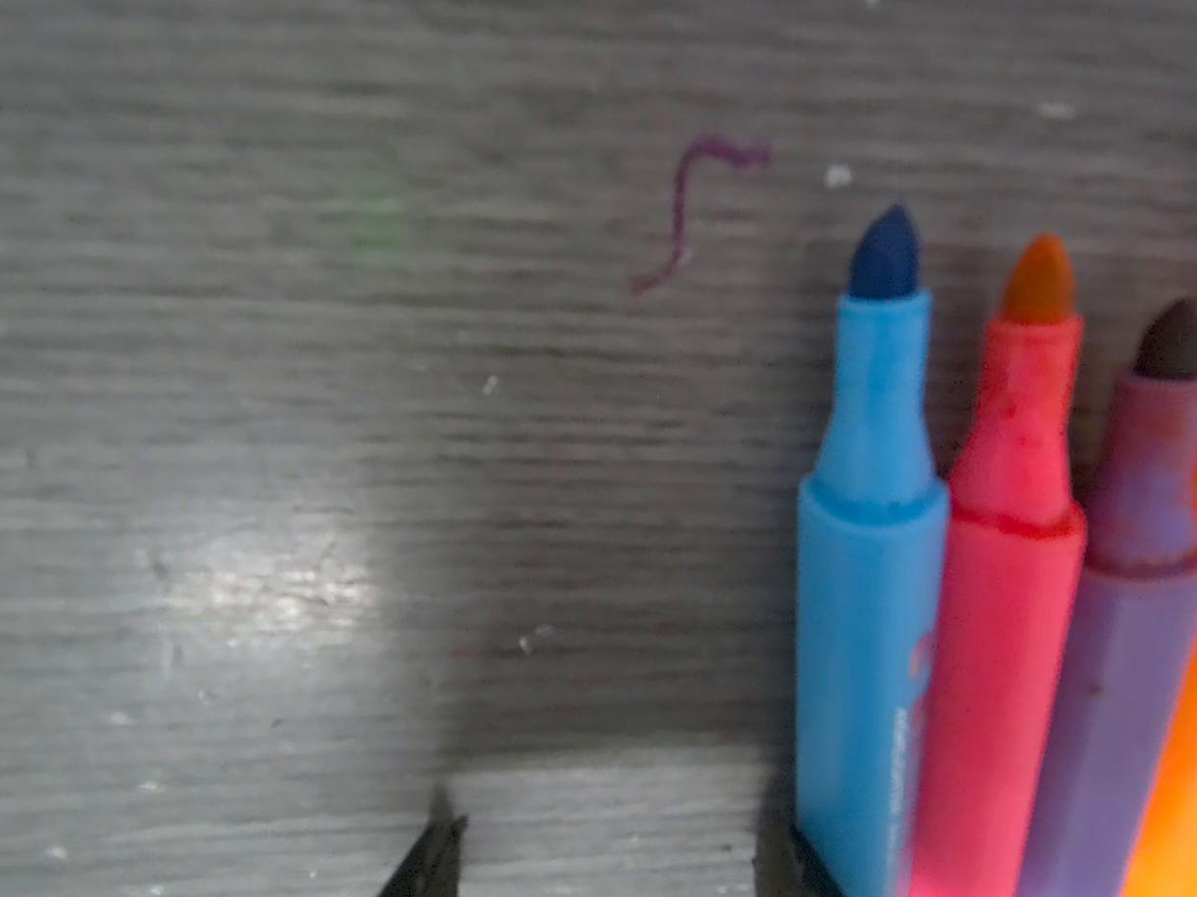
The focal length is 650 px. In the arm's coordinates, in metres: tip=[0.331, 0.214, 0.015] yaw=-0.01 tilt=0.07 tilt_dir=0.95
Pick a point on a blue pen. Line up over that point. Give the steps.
Blue pen: pixel (872, 494)
Where the gripper would land: (608, 832)
Offset right in the image ≈ 0.026 m
Offset up in the image ≈ 0.056 m
Image right, in the arm's axes = (cos(yaw), sin(yaw)) = (cos(-0.01), sin(-0.01)) = (1.000, -0.010)
Image up, in the arm's axes = (-sin(yaw), cos(yaw)) = (0.010, 1.000)
Move = offset right × image right + offset up × image up = 0.026 × (1.000, -0.010) + 0.056 × (0.010, 1.000) = (0.027, 0.056) m
New position = tip + move = (0.331, 0.214) + (0.027, 0.056) = (0.358, 0.270) m
Length of the move = √(0.027² + 0.056²) = 0.062 m
Lined up already (within 0.02 m)? 0.062 ≥ 0.02, so no
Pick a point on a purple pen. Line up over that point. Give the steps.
Purple pen: pixel (1144, 591)
Where the gripper would land: (608, 832)
Offset right in the image ≈ 0.057 m
Offset up in the image ≈ 0.046 m
Image right, in the arm's axes = (cos(yaw), sin(yaw)) = (cos(-0.01), sin(-0.01)) = (1.000, -0.010)
Image up, in the arm's axes = (-sin(yaw), cos(yaw)) = (0.010, 1.000)
Move = offset right × image right + offset up × image up = 0.057 × (1.000, -0.010) + 0.046 × (0.010, 1.000) = (0.057, 0.045) m
New position = tip + move = (0.331, 0.214) + (0.057, 0.045) = (0.388, 0.259) m
Length of the move = √(0.057² + 0.045²) = 0.073 m
Lined up already (within 0.02 m)? 0.073 ≥ 0.02, so no
